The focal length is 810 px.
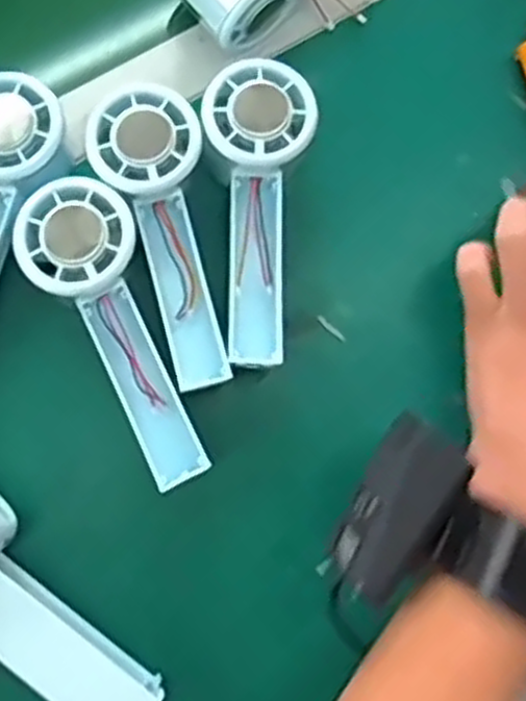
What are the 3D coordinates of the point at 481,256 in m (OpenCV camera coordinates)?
(0.105, -0.048, 0.409)

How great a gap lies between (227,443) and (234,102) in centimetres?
17.6

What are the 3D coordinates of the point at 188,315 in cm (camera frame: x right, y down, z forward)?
(-3.9, -1.9, 41.6)

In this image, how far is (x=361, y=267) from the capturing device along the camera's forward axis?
17.72 inches

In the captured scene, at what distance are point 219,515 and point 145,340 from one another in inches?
3.94

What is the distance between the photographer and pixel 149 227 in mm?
404

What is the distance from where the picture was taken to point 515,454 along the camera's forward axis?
38.1 cm

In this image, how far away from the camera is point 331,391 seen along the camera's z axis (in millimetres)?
444

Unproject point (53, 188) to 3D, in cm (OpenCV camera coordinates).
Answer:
(-10.2, -7.8, 37.7)

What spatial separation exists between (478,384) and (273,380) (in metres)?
0.102

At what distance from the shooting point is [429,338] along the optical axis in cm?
45.1

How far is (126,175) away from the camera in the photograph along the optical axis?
1.260ft

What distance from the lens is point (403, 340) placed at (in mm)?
449

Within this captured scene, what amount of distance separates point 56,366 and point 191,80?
0.581 feet

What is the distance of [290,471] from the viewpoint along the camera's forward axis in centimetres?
44.3

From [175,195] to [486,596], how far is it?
0.707 feet

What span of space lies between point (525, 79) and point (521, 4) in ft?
0.170

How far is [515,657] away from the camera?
352 mm
